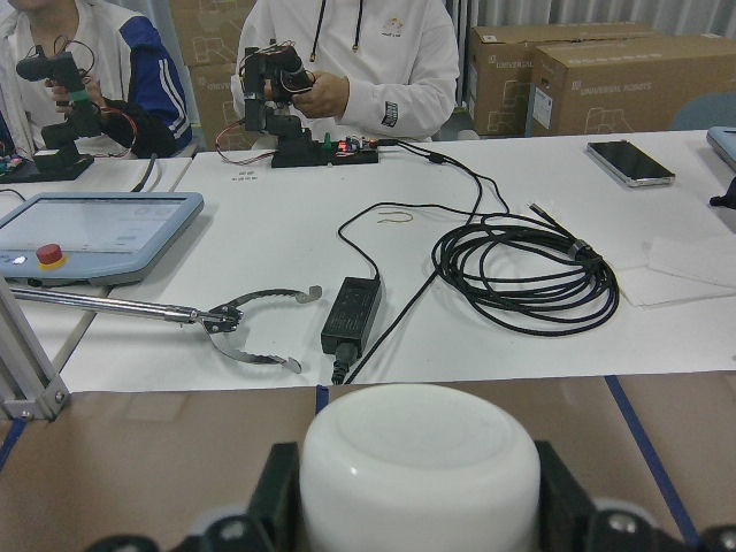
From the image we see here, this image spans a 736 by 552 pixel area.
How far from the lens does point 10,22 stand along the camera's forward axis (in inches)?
47.59

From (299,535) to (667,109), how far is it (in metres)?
2.77

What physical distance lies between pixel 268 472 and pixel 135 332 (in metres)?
0.55

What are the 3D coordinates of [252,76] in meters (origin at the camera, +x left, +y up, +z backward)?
(0.209, 0.353, -0.946)

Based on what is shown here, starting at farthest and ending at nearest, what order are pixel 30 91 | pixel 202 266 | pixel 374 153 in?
pixel 30 91, pixel 374 153, pixel 202 266

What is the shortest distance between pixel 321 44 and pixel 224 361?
91.2 cm

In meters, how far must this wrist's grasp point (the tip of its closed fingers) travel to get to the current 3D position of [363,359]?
0.41

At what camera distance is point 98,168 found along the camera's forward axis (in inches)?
39.71

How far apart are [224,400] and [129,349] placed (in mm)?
226

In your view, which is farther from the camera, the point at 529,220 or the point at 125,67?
the point at 125,67

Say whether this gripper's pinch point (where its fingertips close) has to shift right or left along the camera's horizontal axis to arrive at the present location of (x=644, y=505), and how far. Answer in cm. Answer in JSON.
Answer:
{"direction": "right", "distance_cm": 17.0}

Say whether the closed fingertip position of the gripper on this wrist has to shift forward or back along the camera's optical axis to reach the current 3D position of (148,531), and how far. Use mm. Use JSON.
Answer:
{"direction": "forward", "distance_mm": 193}

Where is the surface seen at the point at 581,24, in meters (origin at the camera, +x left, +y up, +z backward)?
(-1.140, 1.360, -2.884)

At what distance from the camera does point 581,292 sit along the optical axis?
0.64m

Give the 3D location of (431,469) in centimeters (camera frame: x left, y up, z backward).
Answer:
(-1.3, -4.2, -11.5)

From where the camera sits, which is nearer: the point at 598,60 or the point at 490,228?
the point at 490,228

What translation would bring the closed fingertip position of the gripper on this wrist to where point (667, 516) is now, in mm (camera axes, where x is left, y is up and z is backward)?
(-181, -99, -186)

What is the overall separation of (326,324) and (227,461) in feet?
0.70

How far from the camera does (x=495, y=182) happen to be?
891mm

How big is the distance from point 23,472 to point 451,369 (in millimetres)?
384

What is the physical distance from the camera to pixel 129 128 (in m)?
1.08

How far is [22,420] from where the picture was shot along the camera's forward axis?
1.384ft

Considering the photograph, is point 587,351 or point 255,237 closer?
point 587,351

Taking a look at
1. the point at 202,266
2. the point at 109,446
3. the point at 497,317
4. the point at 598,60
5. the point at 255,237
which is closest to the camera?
the point at 109,446

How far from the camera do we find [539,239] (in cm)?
73.5

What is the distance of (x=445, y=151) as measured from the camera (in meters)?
1.01

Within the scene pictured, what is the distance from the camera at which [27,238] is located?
757 millimetres
